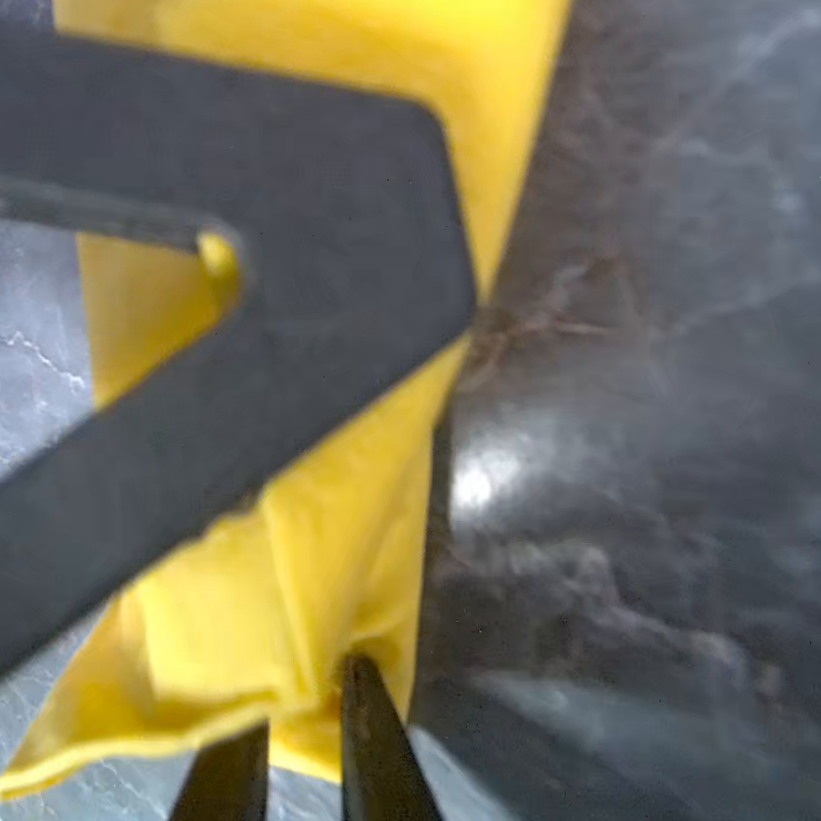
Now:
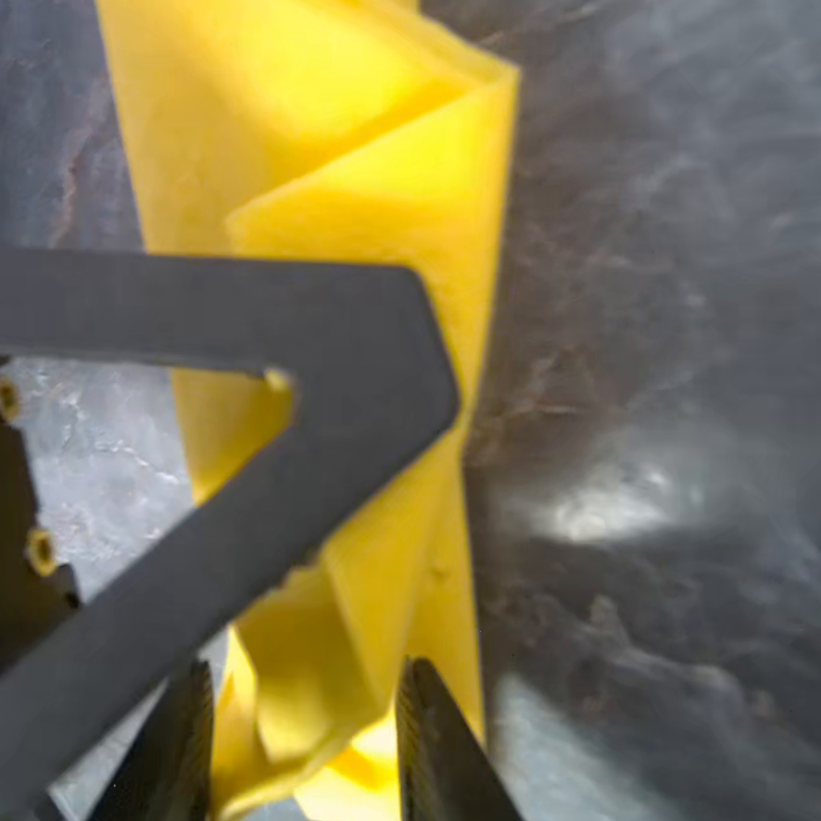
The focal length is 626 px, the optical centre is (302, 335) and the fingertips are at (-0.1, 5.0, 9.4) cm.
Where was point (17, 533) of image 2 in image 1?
out of view
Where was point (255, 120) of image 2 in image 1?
out of view
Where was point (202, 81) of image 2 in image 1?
out of view
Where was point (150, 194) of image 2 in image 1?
out of view
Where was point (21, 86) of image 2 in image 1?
out of view
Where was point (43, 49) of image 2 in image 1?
out of view
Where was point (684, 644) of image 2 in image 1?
[686, 608]
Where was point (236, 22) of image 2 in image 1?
out of view
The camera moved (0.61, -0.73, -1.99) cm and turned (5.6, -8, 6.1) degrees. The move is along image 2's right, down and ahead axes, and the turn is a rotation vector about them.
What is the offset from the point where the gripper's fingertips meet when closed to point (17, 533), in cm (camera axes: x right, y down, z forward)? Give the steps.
In image 1: out of view, so can't triangulate
Depth by eye ≈ 8.4 cm
Right of the camera = (x − centre x) × depth / focal length = (17 − 302) × 8.4 / 626 = -3.8 cm
Down from the camera = (y − centre y) × depth / focal length = (533 − 335) × 8.4 / 626 = 2.7 cm
Offset = (right, down, depth) − fingertips = (-3.8, 2.7, 8.4) − (-0.1, 5.0, 9.4) = (-3.7, -2.3, -1.0) cm
Would the fingertips close on that exact spot? no
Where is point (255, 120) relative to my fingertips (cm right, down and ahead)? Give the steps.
In image 1: out of view, so can't triangulate
Depth by eye ≈ 8.0 cm
Right of the camera = (x − centre x) × depth / focal length = (255 − 302) × 8.0 / 626 = -0.6 cm
Down from the camera = (y − centre y) × depth / focal length = (120 − 335) × 8.0 / 626 = -2.7 cm
Offset = (right, down, depth) − fingertips = (-0.6, -2.7, 8.0) − (-0.1, 5.0, 9.4) = (-0.5, -7.7, -1.4) cm
Would the fingertips close on that exact spot? no
